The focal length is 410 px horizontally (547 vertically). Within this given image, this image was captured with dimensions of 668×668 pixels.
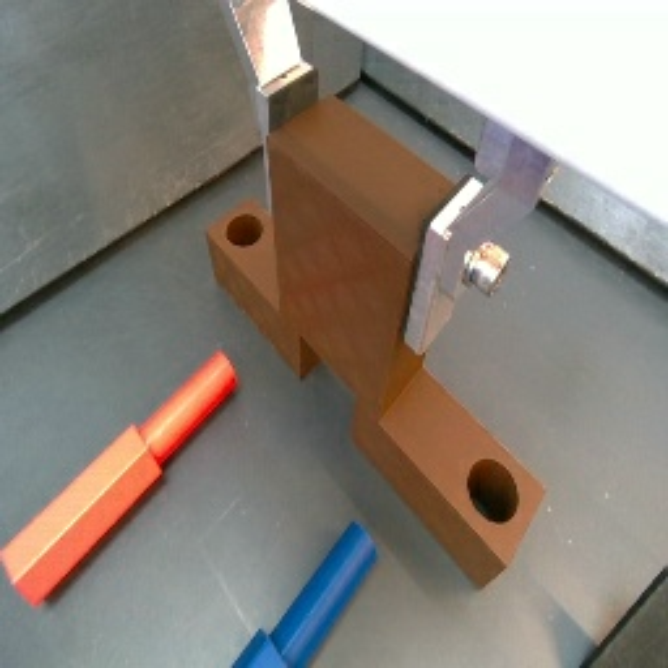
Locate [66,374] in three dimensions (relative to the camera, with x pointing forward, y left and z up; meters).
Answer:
(0.206, 0.132, -0.014)

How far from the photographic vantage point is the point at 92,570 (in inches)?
6.48

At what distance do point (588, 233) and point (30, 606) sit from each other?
1.076ft

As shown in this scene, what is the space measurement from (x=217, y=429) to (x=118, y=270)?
104 mm

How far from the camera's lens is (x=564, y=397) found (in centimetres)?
20.9

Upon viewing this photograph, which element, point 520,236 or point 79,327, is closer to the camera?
point 79,327

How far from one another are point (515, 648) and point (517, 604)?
0.042 feet

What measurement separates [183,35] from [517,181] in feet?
0.78

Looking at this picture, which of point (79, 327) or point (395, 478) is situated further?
point (79, 327)

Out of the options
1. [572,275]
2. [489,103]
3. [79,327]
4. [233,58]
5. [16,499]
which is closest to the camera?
[489,103]

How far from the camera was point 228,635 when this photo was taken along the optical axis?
0.511 ft

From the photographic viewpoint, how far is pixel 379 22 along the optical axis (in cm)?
8.1

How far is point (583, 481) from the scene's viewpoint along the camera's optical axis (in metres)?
0.19

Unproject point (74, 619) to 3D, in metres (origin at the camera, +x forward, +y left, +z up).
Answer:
(0.156, 0.097, -0.082)

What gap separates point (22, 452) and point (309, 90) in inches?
6.93

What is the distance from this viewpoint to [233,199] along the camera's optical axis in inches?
10.68

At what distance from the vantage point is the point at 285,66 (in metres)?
0.15

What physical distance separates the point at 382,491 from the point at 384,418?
0.03 metres

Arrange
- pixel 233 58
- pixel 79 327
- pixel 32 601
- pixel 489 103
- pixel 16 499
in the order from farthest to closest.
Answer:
pixel 233 58, pixel 79 327, pixel 16 499, pixel 32 601, pixel 489 103

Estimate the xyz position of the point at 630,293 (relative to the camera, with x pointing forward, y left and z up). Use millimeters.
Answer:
(243, -183, 20)

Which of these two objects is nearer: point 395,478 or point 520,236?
point 395,478

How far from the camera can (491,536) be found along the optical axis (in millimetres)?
157

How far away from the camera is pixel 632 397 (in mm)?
210
